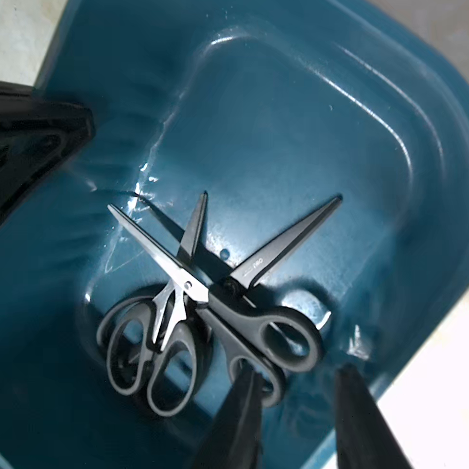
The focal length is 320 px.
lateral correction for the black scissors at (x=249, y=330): Left 1.5 cm.
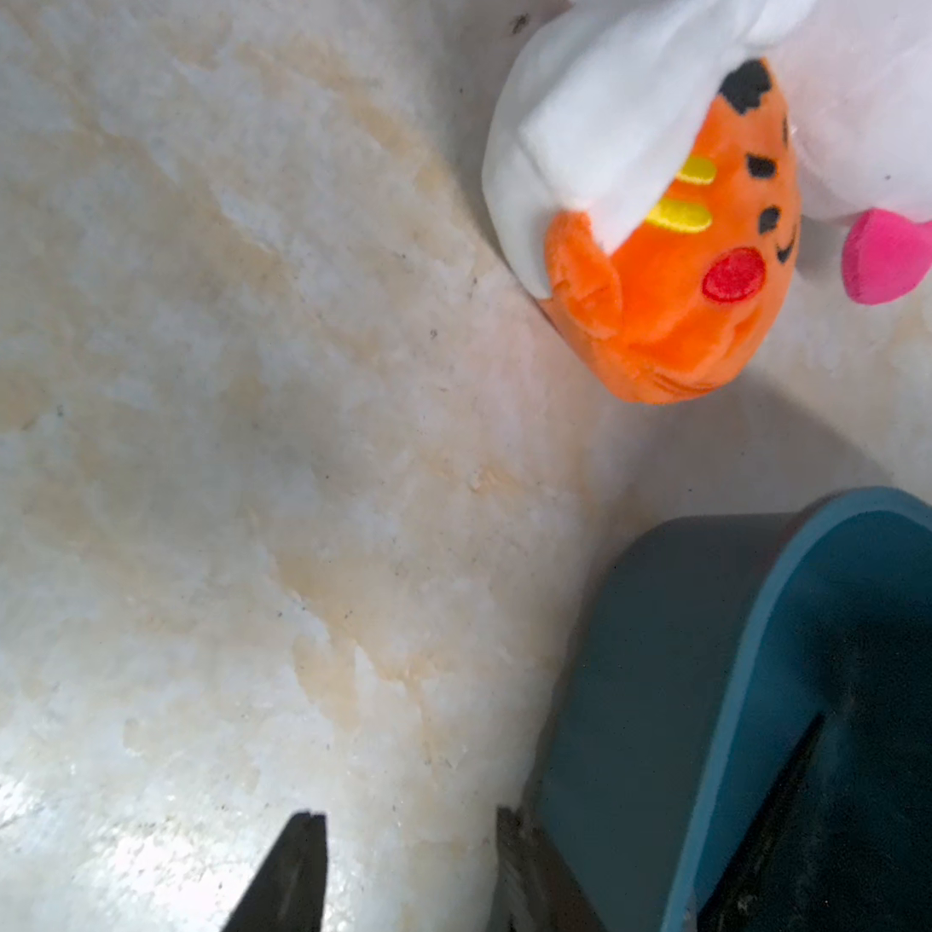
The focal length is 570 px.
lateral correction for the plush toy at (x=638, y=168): Right 4.4 cm.
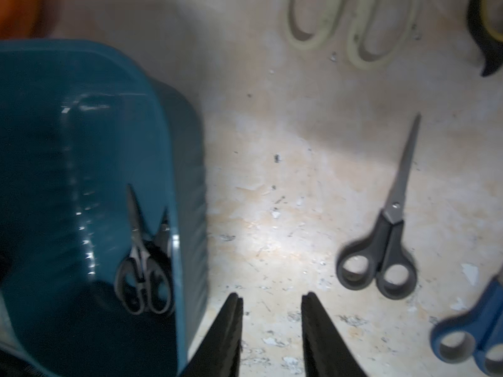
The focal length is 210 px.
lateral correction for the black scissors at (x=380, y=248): Right 9.7 cm.
